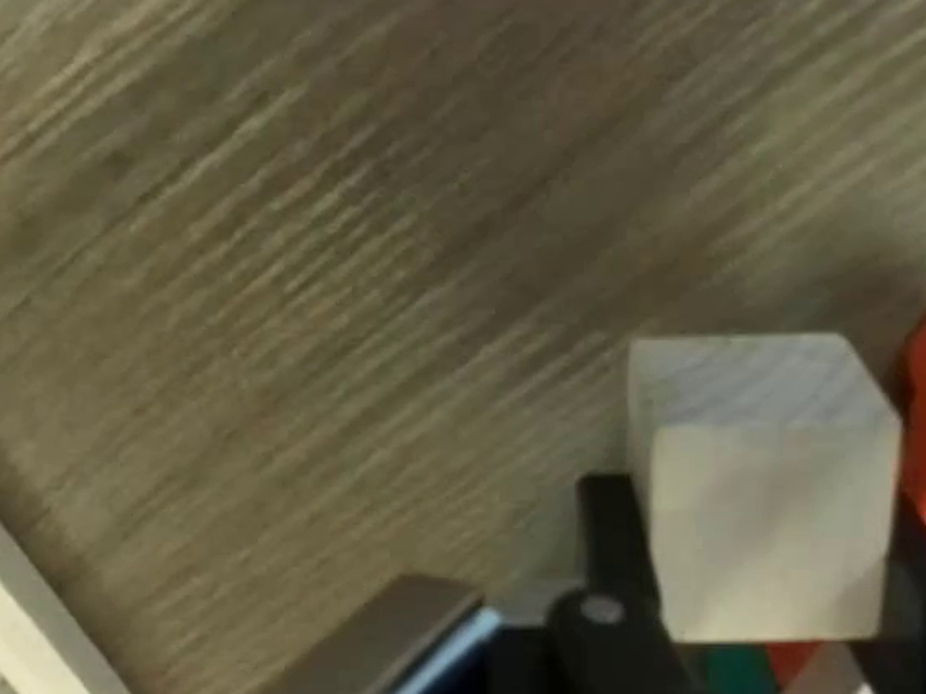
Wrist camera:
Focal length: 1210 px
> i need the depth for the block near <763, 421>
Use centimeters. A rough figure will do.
Approx. 14cm.
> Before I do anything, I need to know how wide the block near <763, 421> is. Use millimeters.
Approx. 31mm.
